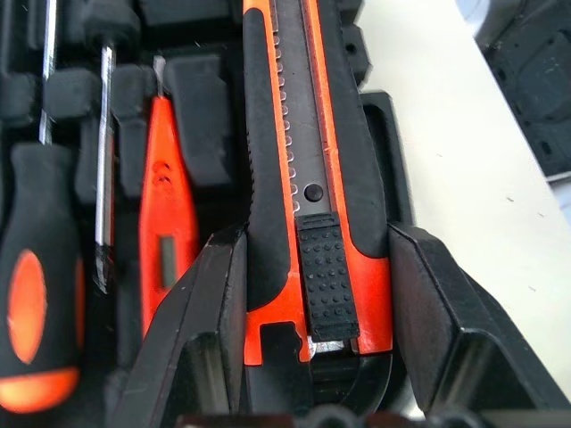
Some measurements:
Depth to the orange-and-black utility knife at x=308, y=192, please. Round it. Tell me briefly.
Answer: The orange-and-black utility knife at x=308, y=192 is at a depth of 10 centimetres.
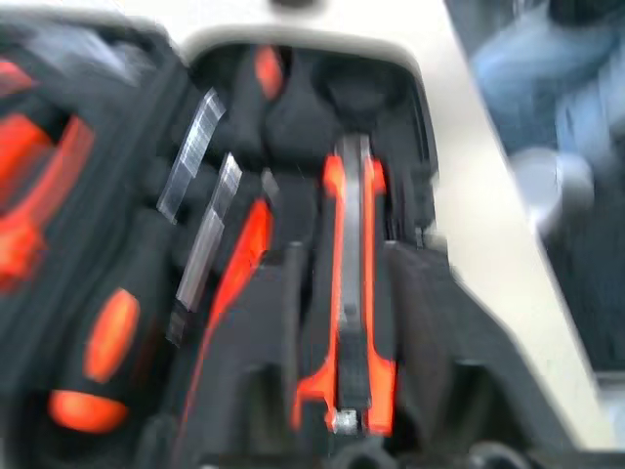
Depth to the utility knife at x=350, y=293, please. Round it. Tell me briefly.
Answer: The utility knife at x=350, y=293 is at a depth of 15 centimetres.
